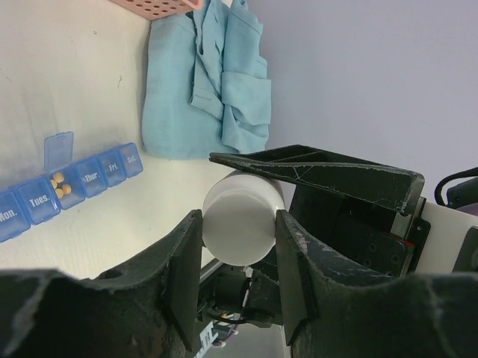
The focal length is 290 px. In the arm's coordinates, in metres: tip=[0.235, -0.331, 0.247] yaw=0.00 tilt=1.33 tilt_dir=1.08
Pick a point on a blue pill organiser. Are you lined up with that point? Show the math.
Blue pill organiser: pixel (32, 201)
Spot straight below the gripper: (238, 215)
Gap right in the image ≈ 0.007 m, after correcting for the viewing angle (in raw pixels, the point is left of the landing spot)
Gap up in the image ≈ 0.016 m
Image right, in the arm's axes = (cos(yaw), sin(yaw)) = (cos(0.00), sin(0.00)) = (1.000, 0.000)
Image up, in the arm's axes = (-sin(yaw), cos(yaw)) = (0.000, 1.000)
Move = gap right × image right + gap up × image up = 0.007 × (1.000, 0.000) + 0.016 × (0.000, 1.000) = (0.007, 0.016) m
Target = tip + move = (0.235, -0.331) + (0.007, 0.016) = (0.242, -0.315) m
Distance to move = √(0.007² + 0.016²) = 0.017 m
Lined up (within 0.02 m)? 0.017 < 0.02, so yes
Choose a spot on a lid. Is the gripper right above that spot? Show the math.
Lid: pixel (58, 145)
Spot straight below the gripper: (238, 215)
Gap right in the image ≈ 0.015 m, after correcting for the viewing angle (in raw pixels, the point is left of the landing spot)
Gap up in the image ≈ 0.066 m
Image right, in the arm's axes = (cos(yaw), sin(yaw)) = (cos(0.00), sin(0.00)) = (1.000, 0.000)
Image up, in the arm's axes = (-sin(yaw), cos(yaw)) = (0.000, 1.000)
Move = gap right × image right + gap up × image up = 0.015 × (1.000, 0.000) + 0.066 × (0.000, 1.000) = (0.015, 0.066) m
Target = tip + move = (0.235, -0.331) + (0.015, 0.066) = (0.250, -0.265) m
Distance to move = √(0.015² + 0.066²) = 0.068 m
Lined up (within 0.02 m)? 0.068 ≥ 0.02, so no
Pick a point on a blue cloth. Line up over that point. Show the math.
Blue cloth: pixel (208, 100)
Spot straight below the gripper: (238, 215)
Gap right in the image ≈ 0.267 m, after correcting for the viewing angle (in raw pixels, the point is left of the landing spot)
Gap up in the image ≈ 0.207 m
Image right, in the arm's axes = (cos(yaw), sin(yaw)) = (cos(0.00), sin(0.00)) = (1.000, 0.000)
Image up, in the arm's axes = (-sin(yaw), cos(yaw)) = (0.000, 1.000)
Move = gap right × image right + gap up × image up = 0.267 × (1.000, 0.000) + 0.207 × (0.000, 1.000) = (0.267, 0.207) m
Target = tip + move = (0.235, -0.331) + (0.267, 0.207) = (0.502, -0.124) m
Distance to move = √(0.267² + 0.207²) = 0.338 m
Lined up before moving (within 0.02 m)? 0.338 ≥ 0.02, so no
